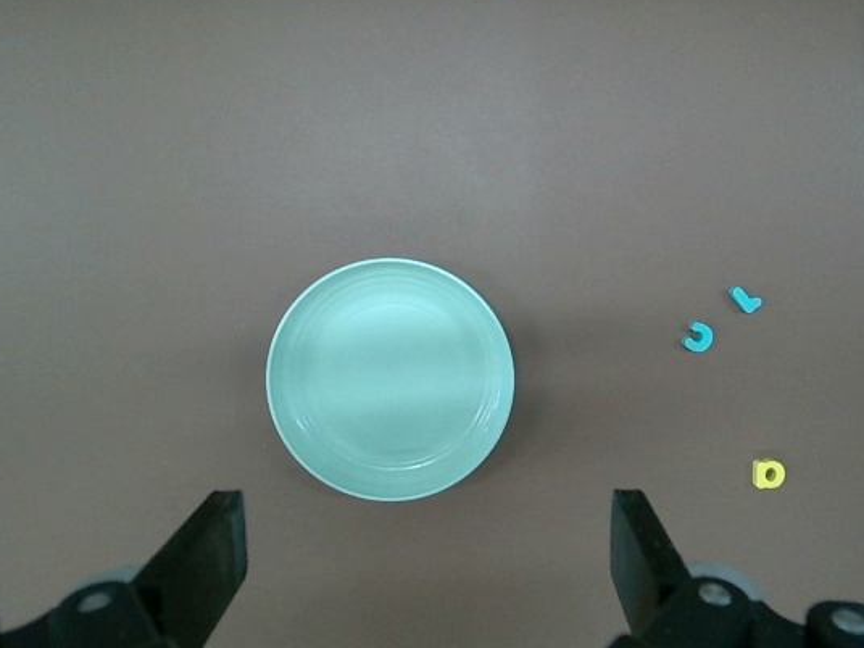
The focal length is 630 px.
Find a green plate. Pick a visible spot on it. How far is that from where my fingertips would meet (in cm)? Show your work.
Where the fingertips would meet: at (430, 504), depth ~ 16.4 cm
Green plate: at (390, 366), depth ~ 52.1 cm
Forward = object depth - fingertip depth = 52.1 - 16.4 = 35.7 cm
Right of the fingertips ~ -5.5 cm
Down from the fingertips ~ 2.0 cm
Total distance = sqrt(forward**2 + right**2 + down**2) = sqrt(35.7**2 + (-5.5)**2 + 2.0**2) = 36.2 cm
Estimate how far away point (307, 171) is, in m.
0.514
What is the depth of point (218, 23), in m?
0.503
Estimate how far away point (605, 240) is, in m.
0.526
